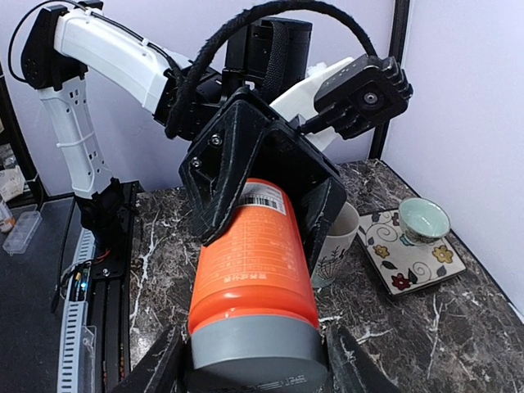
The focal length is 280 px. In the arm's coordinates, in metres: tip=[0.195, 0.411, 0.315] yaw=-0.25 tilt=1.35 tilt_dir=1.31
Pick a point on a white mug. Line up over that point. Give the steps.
White mug: pixel (326, 259)
Where the gripper would land: (255, 339)
Error right in the picture ≈ 0.112 m
Error up in the picture ≈ 0.215 m
Picture right, in the arm's axes = (cos(yaw), sin(yaw)) = (cos(-0.25), sin(-0.25)) = (0.969, -0.247)
Picture up, in the arm's axes = (-sin(yaw), cos(yaw)) = (0.247, 0.969)
Move = error right · picture right + error up · picture up = 0.112 · (0.969, -0.247) + 0.215 · (0.247, 0.969) = (0.162, 0.181) m
Target = tip + move = (0.195, 0.411) + (0.162, 0.181) = (0.357, 0.592) m
Length of the move = √(0.162² + 0.181²) = 0.243 m
Lined up before moving (within 0.02 m)? 0.243 ≥ 0.02, so no
